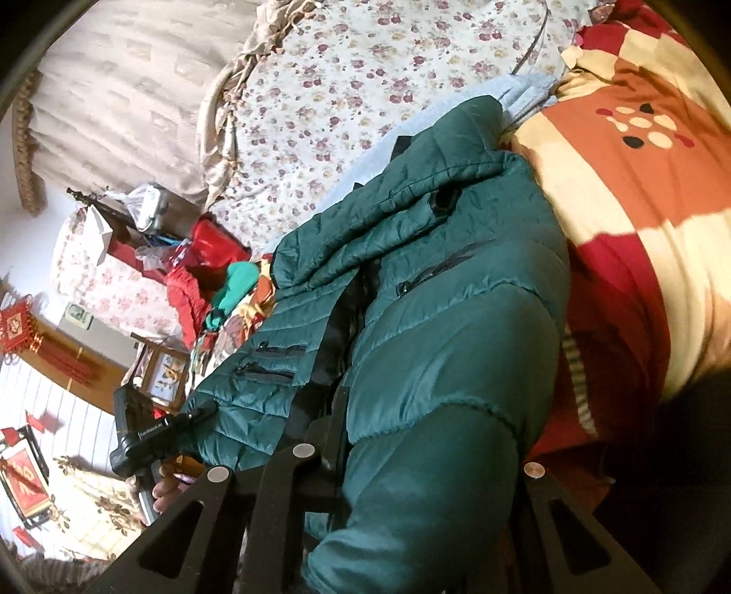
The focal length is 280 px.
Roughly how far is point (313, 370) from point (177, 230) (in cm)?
148.8

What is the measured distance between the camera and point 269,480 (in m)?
0.068

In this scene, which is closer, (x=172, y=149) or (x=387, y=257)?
(x=387, y=257)

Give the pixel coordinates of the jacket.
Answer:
(456, 320)

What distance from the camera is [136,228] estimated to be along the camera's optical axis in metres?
1.014

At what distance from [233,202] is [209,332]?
1.577 feet

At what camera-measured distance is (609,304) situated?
148 mm

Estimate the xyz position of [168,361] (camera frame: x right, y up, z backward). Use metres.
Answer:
(-1.204, -0.226, -1.381)

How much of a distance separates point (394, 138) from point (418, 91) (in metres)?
0.130

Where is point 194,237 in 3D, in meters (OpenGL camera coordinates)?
(-0.645, 0.321, -0.869)

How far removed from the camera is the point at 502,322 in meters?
0.096

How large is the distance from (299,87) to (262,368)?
68.3 centimetres

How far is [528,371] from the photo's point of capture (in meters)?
0.083

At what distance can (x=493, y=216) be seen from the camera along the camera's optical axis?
19.9 cm

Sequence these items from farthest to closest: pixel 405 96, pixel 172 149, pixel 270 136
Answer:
1. pixel 172 149
2. pixel 270 136
3. pixel 405 96

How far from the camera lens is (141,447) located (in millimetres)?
223

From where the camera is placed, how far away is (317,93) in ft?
1.688

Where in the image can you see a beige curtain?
[114, 92]

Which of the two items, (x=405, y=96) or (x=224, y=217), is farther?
(x=224, y=217)
